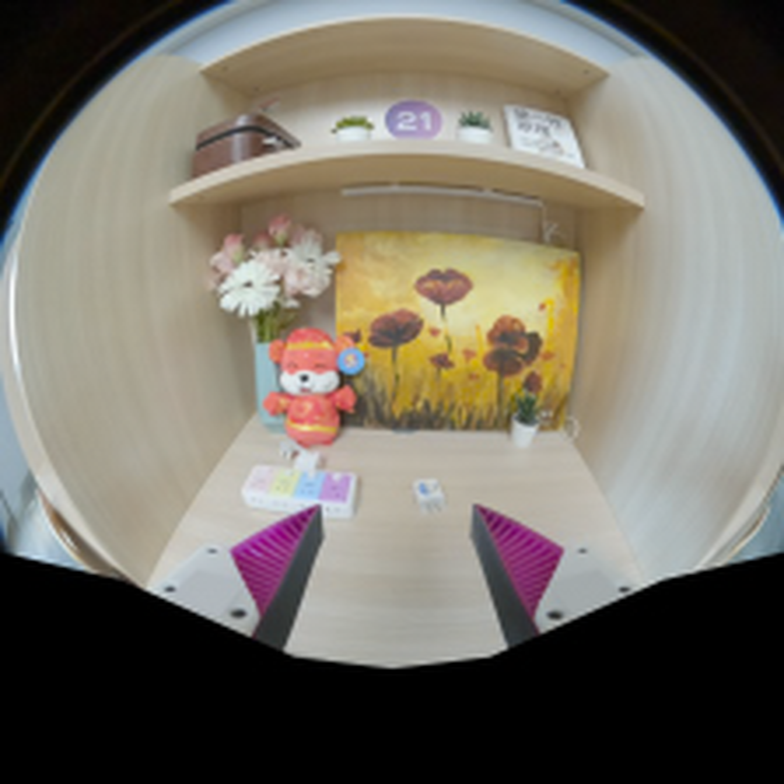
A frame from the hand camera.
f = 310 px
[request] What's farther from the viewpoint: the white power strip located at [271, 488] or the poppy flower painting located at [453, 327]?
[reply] poppy flower painting
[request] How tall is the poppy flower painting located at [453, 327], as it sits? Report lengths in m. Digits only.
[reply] 0.38
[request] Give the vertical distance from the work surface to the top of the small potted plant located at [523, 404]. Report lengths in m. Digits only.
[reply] 0.12
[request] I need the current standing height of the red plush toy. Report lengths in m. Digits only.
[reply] 0.21
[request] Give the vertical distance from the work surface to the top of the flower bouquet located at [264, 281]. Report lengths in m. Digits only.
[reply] 0.41
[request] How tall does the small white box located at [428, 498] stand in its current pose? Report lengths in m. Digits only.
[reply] 0.02
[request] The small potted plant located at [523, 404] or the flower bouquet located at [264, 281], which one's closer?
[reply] flower bouquet
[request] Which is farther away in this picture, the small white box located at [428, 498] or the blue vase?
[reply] blue vase
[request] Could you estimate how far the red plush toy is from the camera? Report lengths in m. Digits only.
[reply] 0.54
